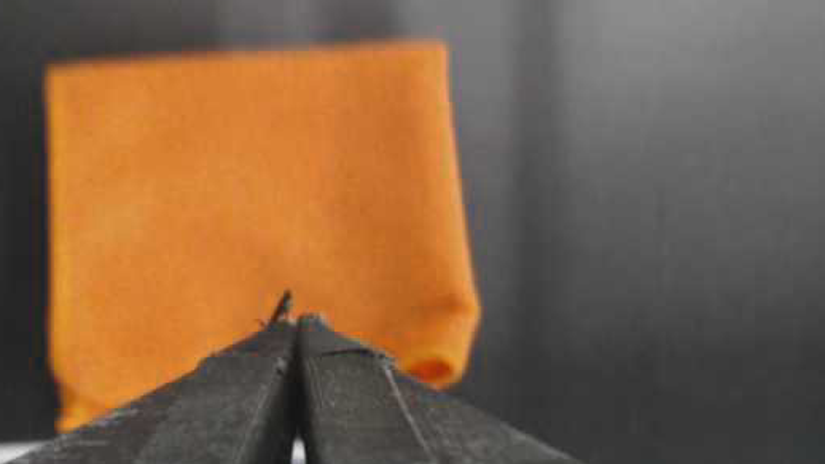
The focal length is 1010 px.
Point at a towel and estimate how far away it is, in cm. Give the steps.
Position in the image: (218, 182)
Opposite edges: (50, 248), (461, 201)
Apparent size = sqrt((461 - 50)^2 + (248 - 201)^2) = 414 px
Actual size: about 16.0 cm
Depth = focal length * actual size / apparent size = 1010 * 16.0 / 414 = 39.0 cm
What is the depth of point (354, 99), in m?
0.398
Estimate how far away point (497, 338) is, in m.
0.391
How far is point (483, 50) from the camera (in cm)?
41.4
